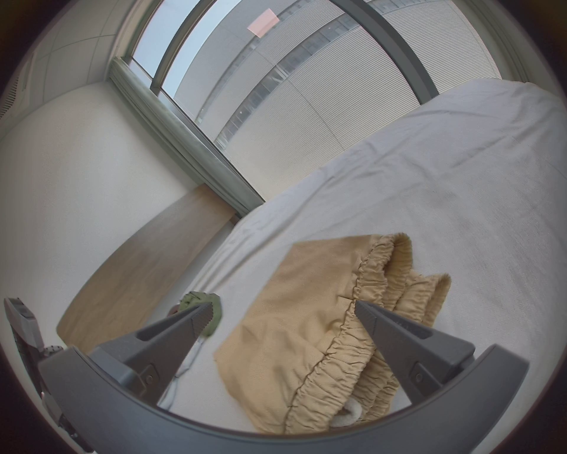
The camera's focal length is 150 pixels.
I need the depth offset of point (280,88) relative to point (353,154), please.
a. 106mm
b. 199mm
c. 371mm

b

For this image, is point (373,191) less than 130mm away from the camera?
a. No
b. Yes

a

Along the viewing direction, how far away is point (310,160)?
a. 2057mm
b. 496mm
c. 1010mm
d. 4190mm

c

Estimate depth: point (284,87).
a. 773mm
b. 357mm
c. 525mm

a

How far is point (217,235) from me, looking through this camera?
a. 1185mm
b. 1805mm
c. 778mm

a

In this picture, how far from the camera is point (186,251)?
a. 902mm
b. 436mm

a

